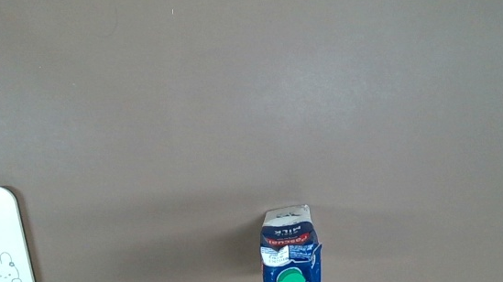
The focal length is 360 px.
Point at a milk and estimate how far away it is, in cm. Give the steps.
Position in the image: (290, 261)
Opposite edges: (260, 253), (321, 248)
Apparent span = √((321 − 260)² + (253 − 248)²) = 61 px
True span ≈ 7.6 cm
Distance from the camera = focal length × true span / apparent span = 360 × 7.6 / 61 = 44.9 cm
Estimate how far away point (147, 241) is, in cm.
62.2
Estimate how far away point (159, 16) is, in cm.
56.4
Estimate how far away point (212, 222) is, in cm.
61.1
